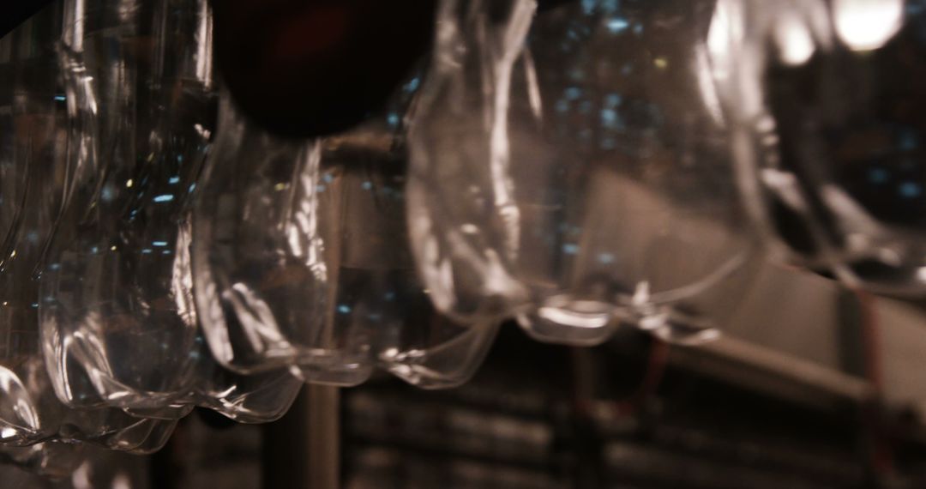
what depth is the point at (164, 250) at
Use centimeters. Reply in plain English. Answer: 49.9 cm or so.
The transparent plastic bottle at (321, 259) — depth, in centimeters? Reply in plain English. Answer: The camera is 46.0 cm from the transparent plastic bottle at (321, 259).
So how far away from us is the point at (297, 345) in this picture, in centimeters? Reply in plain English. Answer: 45.2 cm or so.
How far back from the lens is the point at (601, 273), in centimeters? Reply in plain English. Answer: 40.4 cm, roughly.
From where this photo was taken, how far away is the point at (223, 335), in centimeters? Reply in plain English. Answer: Somewhere near 45.8 cm.
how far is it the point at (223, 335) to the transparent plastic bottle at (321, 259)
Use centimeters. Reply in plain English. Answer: My estimate is 3.5 cm.
